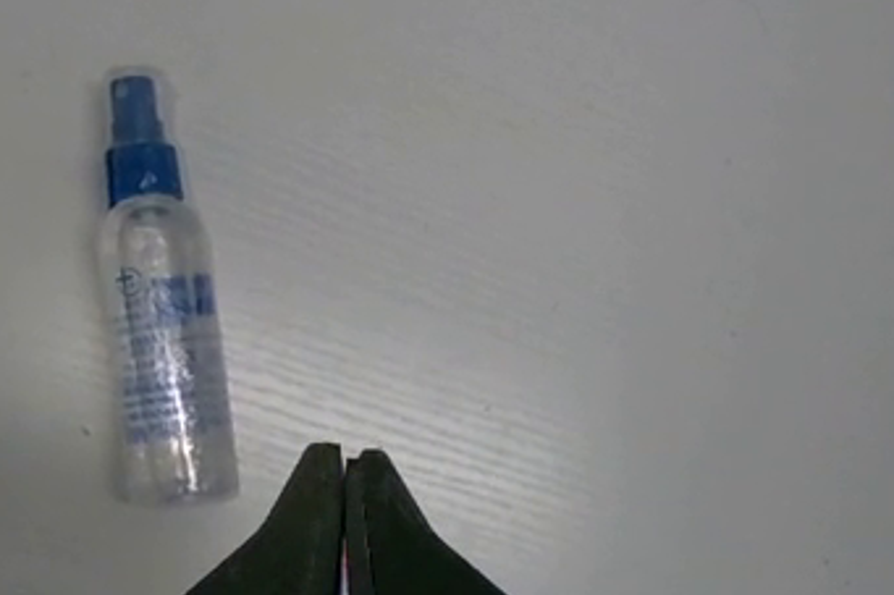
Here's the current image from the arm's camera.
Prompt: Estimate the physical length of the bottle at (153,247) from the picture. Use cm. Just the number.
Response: 12.7

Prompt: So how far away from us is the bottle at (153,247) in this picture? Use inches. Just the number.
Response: 11.9

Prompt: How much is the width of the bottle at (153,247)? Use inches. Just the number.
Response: 1.2

